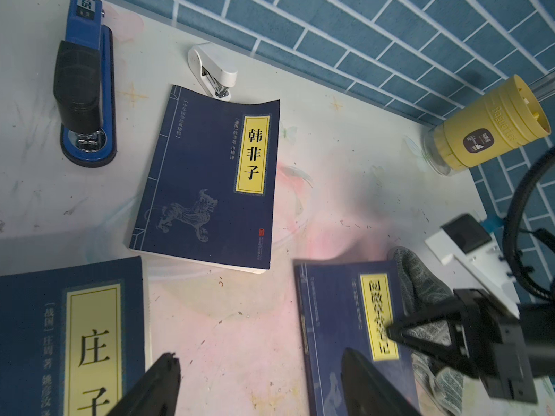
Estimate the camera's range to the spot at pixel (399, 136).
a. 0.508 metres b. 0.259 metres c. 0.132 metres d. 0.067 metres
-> a.
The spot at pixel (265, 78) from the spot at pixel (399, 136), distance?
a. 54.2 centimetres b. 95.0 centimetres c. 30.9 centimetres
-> c.
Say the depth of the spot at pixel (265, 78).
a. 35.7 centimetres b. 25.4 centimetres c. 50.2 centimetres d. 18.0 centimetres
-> a.
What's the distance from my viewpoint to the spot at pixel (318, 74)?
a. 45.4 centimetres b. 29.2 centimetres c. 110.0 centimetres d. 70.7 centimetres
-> a.
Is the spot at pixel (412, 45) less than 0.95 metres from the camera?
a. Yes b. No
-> a.
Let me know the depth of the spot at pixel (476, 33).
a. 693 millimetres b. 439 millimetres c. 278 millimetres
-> b.
